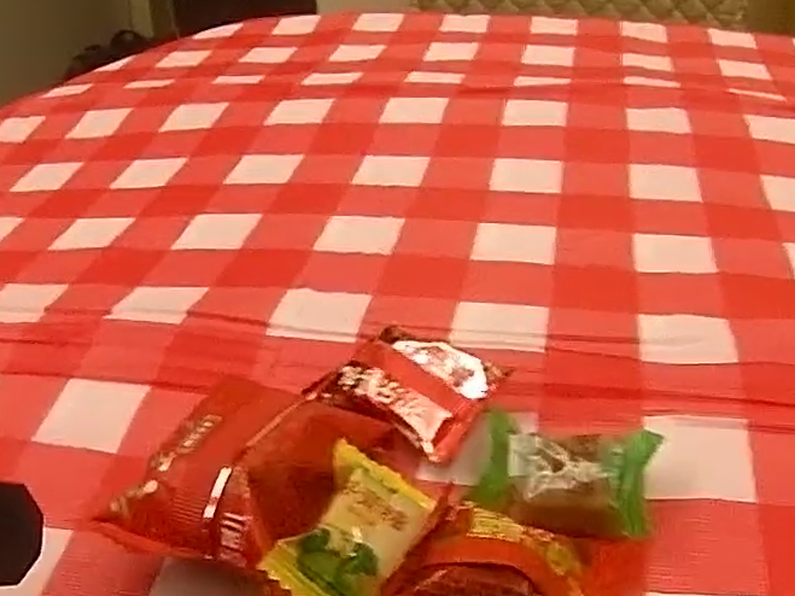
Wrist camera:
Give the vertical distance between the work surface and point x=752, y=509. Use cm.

0.0 cm.

